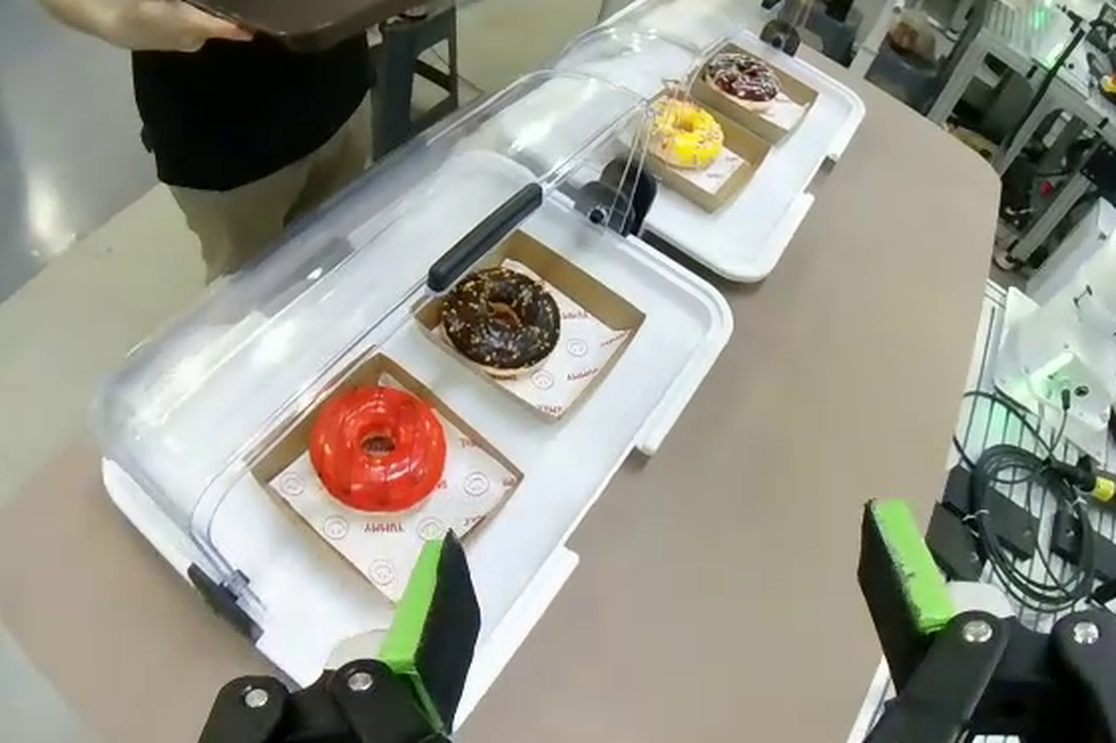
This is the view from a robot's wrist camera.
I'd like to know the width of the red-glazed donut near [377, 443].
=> 10 cm
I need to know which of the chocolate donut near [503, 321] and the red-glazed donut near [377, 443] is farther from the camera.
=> the chocolate donut
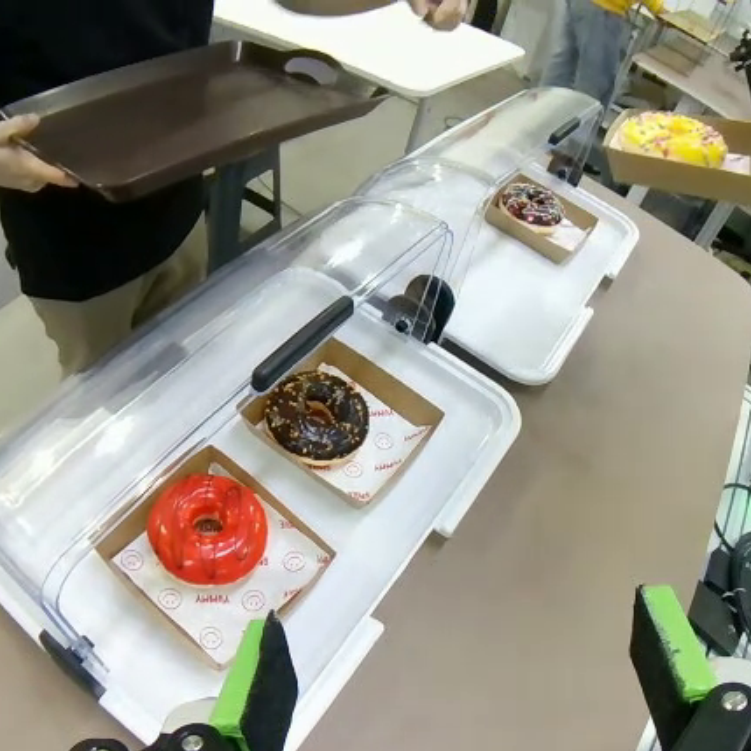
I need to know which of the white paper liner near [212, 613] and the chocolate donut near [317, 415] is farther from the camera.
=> the chocolate donut
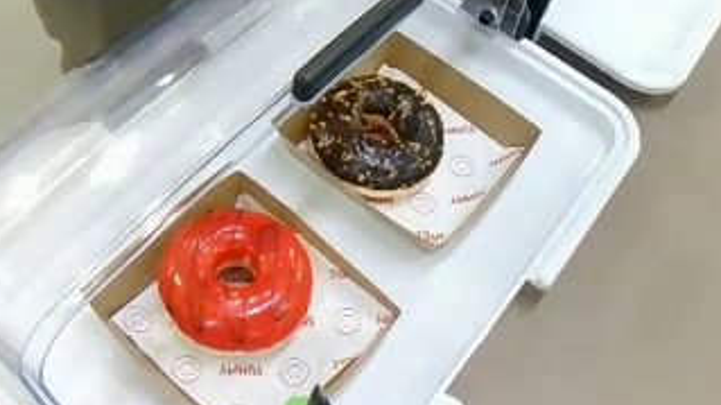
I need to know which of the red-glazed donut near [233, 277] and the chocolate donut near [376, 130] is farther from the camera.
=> the chocolate donut
